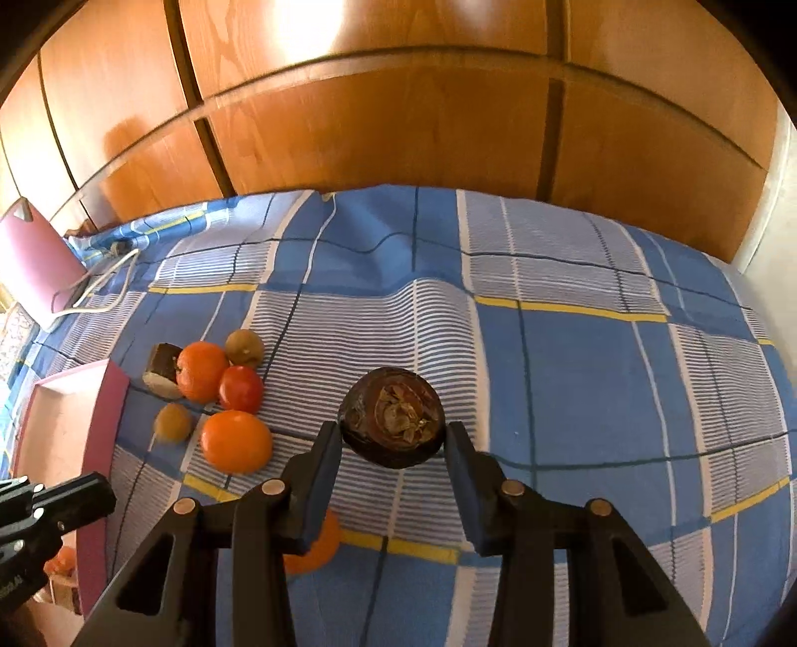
Which way would a fan aimed from the dark round fruit at x=391, y=418 at the tomato at x=242, y=385 push the air, left or right as seen by the camera?
Answer:
left
Between the tomato at x=242, y=385 and the dark round fruit at x=391, y=418, which would min() with key set to pixel x return, the tomato at x=242, y=385 or the dark round fruit at x=391, y=418?
Answer:
the tomato
